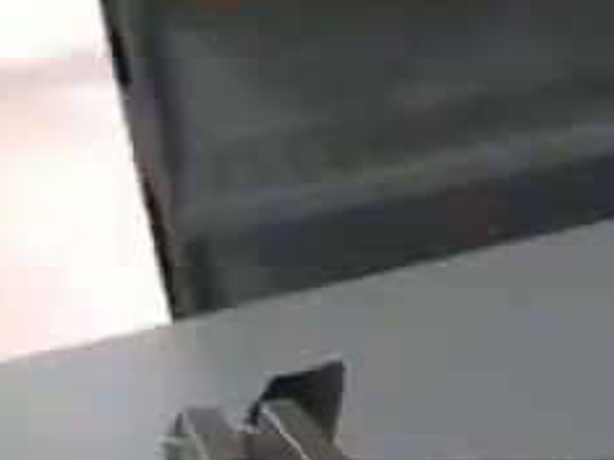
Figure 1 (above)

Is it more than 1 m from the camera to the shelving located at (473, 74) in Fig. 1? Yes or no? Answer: Yes
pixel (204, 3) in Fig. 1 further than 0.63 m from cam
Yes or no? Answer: Yes
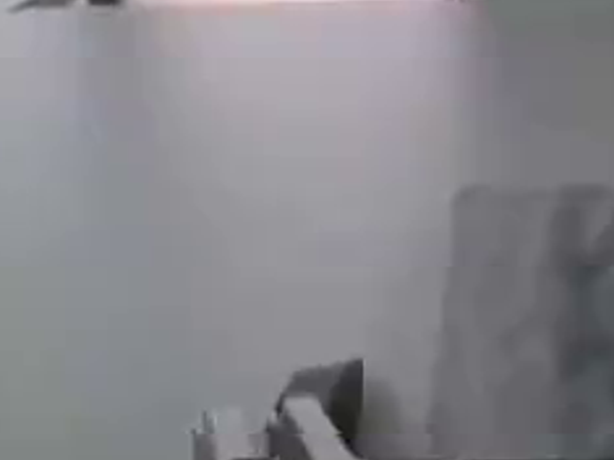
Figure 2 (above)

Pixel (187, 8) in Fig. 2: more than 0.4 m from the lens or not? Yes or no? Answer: Yes
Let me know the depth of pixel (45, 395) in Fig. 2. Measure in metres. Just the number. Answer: 0.25
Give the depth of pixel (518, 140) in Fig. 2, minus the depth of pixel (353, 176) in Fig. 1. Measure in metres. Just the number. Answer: -0.84
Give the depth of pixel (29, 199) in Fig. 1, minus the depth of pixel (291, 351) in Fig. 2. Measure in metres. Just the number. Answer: 1.50
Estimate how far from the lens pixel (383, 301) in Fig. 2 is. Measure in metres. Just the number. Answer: 0.27
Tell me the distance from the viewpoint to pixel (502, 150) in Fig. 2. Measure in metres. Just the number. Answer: 0.35
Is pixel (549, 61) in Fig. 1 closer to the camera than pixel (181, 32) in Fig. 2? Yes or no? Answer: No
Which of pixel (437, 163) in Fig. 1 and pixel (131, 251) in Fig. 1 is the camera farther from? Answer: pixel (131, 251) in Fig. 1
